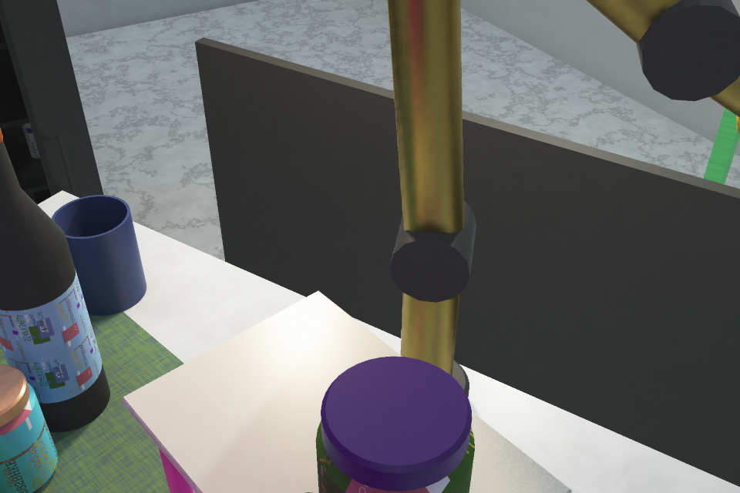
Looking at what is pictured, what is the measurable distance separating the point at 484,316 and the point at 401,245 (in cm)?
57.7

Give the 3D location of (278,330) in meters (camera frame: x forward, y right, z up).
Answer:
(0.548, -0.064, -0.058)

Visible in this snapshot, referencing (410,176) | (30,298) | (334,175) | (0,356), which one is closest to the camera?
(410,176)

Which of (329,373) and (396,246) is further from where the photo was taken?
(396,246)

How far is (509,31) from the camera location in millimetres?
3513

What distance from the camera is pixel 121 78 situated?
3.13m

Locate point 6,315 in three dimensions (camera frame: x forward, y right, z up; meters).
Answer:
(0.635, -0.294, -0.056)

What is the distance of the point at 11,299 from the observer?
0.62 m

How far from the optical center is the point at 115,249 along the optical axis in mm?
809

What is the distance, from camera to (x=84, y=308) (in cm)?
68.7

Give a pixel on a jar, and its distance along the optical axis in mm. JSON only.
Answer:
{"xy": [395, 430], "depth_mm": 305}

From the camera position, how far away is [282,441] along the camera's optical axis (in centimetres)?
47.1

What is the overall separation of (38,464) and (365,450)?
1.529 ft

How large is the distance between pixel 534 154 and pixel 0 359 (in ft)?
2.10

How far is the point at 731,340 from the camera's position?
94.5 centimetres

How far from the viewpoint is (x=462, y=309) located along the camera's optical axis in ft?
3.83

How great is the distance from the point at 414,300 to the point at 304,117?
1.845 ft

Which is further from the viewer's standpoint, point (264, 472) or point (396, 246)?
point (396, 246)
